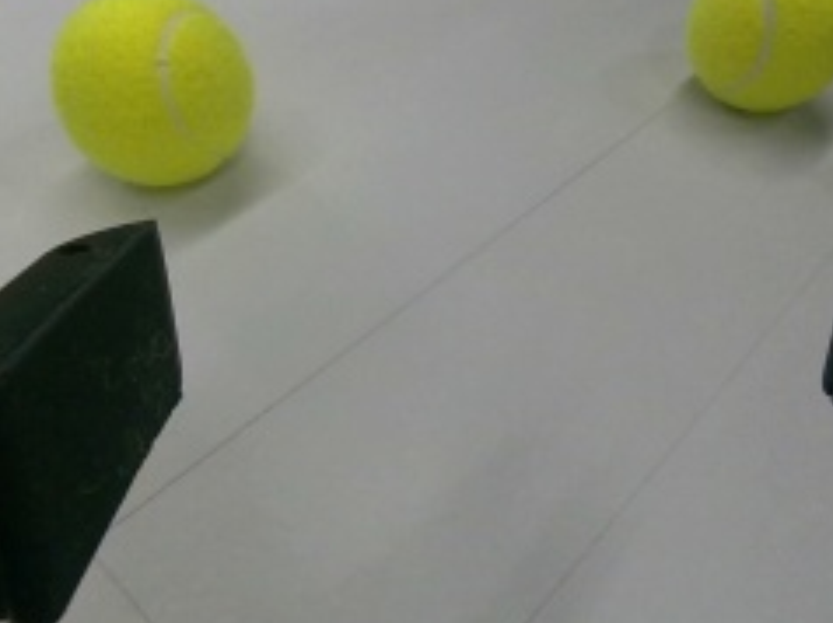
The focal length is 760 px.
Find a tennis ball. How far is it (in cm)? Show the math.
Position in the image: (152, 78)
Endpoints: (54, 85), (250, 85)
Size in pixels = 250 − 54 = 196 px
Physical size ≈ 6.1 cm
Distance from the camera = focal length × physical size / size in pixels = 760 × 6.1 / 196 = 23.7 cm
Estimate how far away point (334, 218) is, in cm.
27.0
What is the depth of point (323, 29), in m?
0.359
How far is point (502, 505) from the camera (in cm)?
19.8
